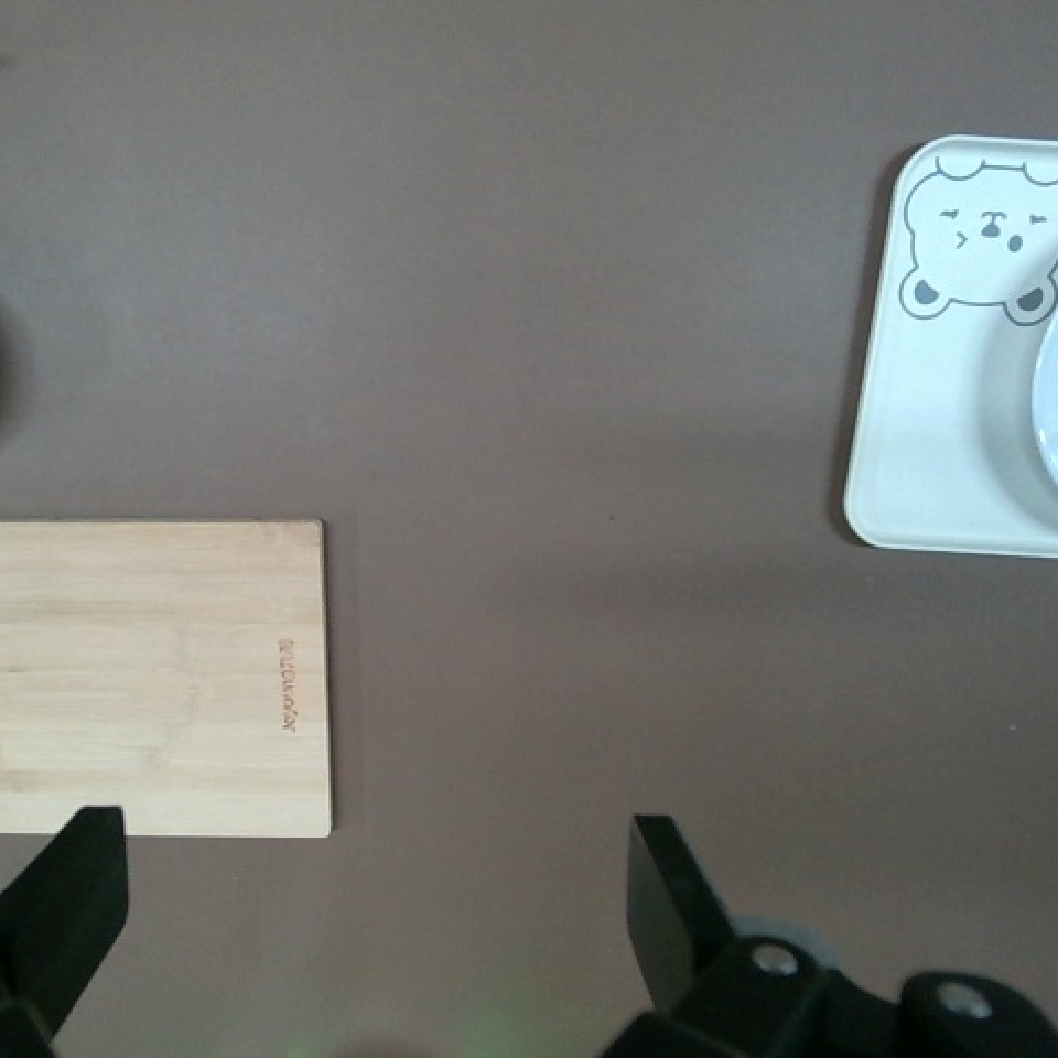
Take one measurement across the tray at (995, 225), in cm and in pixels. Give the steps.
True size ≈ 26.8 cm
Edges: (986, 551), (1010, 140)
Apparent size = √((1010 - 986)² + (551 - 140)²) = 412 px
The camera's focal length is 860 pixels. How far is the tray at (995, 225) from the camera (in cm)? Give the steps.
Depth = focal length × true size / apparent size = 860 × 26.8 / 412 = 55.9 cm
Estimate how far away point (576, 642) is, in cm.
61.4
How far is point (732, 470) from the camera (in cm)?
58.8
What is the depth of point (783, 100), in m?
0.538
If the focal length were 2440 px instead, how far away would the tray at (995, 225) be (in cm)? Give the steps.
Depth = focal length × true size / apparent size = 2440 × 26.8 / 412 = 158.7 cm
